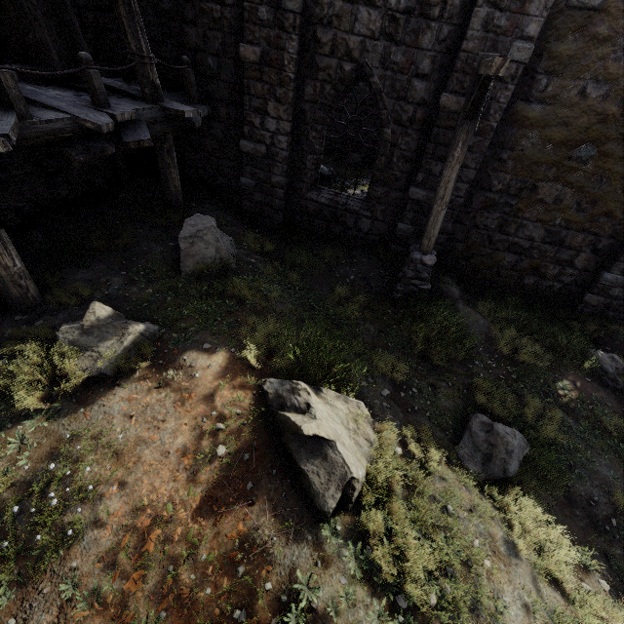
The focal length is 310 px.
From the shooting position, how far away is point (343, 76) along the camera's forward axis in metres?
7.24

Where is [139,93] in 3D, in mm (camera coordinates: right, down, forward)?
(-3837, -4881, 6957)

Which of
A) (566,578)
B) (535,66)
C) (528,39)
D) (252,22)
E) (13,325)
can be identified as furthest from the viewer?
(252,22)

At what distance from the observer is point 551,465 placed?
4.84m

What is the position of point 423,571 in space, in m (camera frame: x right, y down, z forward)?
(1.16, 2.71, 3.26)

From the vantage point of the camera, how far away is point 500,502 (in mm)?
4277

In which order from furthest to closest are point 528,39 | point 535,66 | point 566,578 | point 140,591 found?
point 535,66
point 528,39
point 566,578
point 140,591

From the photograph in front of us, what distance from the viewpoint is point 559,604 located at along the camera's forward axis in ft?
11.0

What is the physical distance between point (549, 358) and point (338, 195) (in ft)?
22.0

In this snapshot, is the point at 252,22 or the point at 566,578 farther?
the point at 252,22

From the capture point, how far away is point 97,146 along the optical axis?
5551 millimetres

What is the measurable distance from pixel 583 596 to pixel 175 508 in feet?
16.2

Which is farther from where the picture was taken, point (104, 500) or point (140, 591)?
point (104, 500)

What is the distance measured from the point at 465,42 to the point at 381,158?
2.65 metres

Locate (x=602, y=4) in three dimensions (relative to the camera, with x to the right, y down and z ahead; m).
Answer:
(5.25, -5.57, 5.64)

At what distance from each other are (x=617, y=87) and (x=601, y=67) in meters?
0.54

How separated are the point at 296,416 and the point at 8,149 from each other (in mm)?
4804

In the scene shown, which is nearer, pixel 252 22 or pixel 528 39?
pixel 528 39

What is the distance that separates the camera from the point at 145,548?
10.1 feet

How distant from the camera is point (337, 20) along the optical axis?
6.71 meters

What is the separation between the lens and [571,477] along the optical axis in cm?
524

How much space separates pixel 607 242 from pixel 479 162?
13.0 feet

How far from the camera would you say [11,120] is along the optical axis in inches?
167
